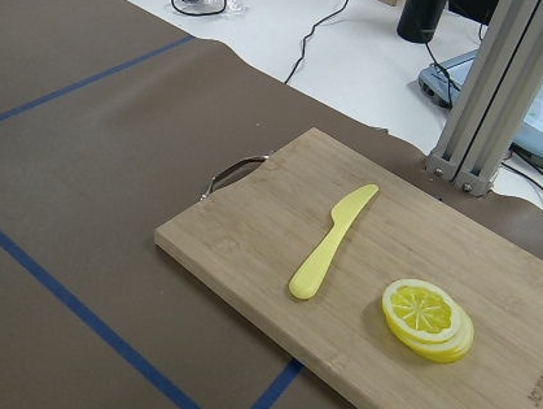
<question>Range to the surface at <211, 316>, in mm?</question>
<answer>The camera is 474 millimeters from the surface at <211, 316>.</answer>
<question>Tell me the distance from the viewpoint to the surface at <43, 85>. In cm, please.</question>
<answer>About 66.5 centimeters.</answer>
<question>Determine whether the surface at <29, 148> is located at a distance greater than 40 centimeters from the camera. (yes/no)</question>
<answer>yes</answer>
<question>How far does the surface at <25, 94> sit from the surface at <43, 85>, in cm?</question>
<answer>About 2.6 centimeters, straight-line.</answer>
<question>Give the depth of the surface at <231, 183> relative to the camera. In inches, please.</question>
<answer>23.3 inches.</answer>
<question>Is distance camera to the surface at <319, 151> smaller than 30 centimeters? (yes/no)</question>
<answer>no</answer>
